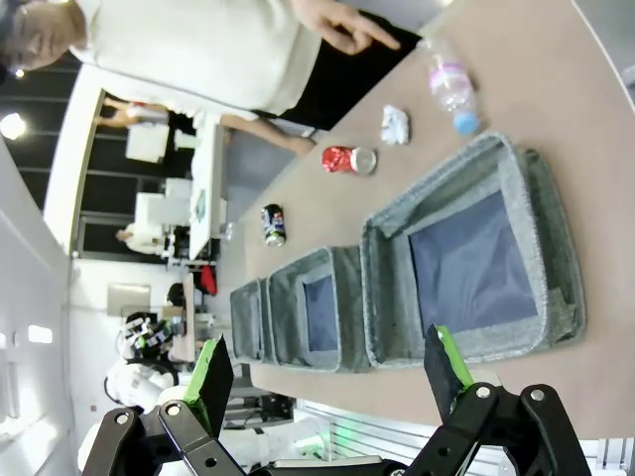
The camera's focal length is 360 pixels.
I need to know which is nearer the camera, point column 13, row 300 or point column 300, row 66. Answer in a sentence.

Of point column 13, row 300 and point column 300, row 66, nearest the camera position is point column 300, row 66.

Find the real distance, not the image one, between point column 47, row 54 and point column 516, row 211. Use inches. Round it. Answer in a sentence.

The real-world distance between point column 47, row 54 and point column 516, row 211 is approximately 32 in.

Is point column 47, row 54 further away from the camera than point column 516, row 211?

yes

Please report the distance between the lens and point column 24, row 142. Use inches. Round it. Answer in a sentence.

The z-distance from the camera to point column 24, row 142 is 175 in.

